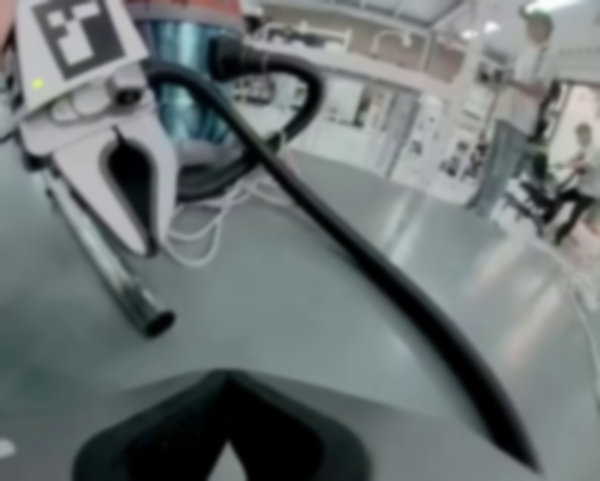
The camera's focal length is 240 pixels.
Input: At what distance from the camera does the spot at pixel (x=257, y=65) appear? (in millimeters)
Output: around 380 mm
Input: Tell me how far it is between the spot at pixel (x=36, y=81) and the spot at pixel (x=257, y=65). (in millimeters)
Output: around 386 mm
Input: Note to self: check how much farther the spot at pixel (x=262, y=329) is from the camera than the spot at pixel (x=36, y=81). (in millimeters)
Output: around 194 mm
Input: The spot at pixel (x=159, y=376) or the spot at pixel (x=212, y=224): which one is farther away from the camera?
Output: the spot at pixel (x=212, y=224)
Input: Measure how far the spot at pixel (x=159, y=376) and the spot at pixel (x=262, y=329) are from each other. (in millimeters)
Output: around 122 mm
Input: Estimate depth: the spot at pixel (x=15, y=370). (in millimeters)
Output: around 113 mm
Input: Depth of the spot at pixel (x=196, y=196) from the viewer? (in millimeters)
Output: around 392 mm
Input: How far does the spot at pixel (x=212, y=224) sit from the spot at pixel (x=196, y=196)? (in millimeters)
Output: around 61 mm
